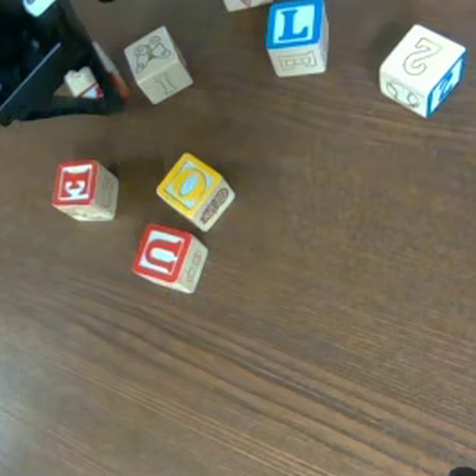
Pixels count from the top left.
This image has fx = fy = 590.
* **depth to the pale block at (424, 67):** 12 inches
